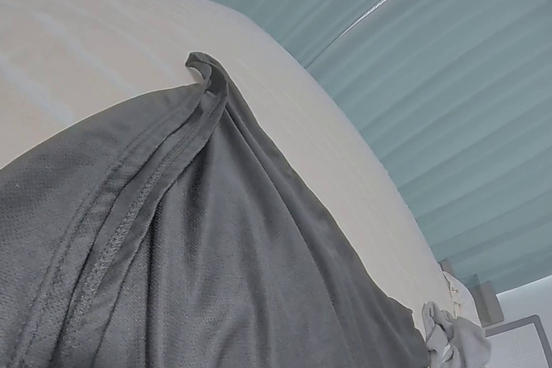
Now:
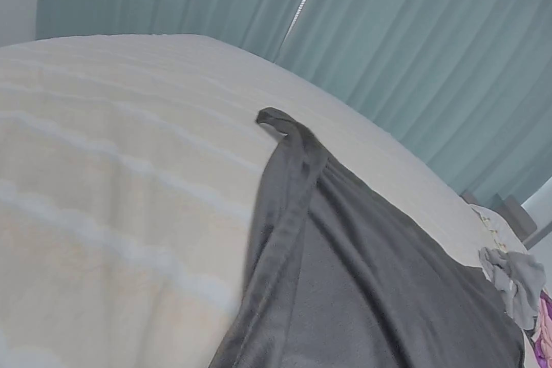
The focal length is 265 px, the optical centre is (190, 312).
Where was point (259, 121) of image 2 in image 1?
[188, 64]
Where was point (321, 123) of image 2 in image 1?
[292, 108]
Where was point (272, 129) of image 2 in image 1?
[198, 74]
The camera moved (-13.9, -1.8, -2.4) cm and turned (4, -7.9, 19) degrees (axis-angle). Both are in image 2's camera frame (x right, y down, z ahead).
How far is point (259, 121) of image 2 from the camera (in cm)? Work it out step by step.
In image 1: (188, 64)
Lens distortion: too large to triangulate
Depth: about 28.2 cm
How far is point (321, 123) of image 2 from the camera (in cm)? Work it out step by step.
In image 1: (292, 108)
Lens distortion: too large to triangulate
Depth: about 40.6 cm
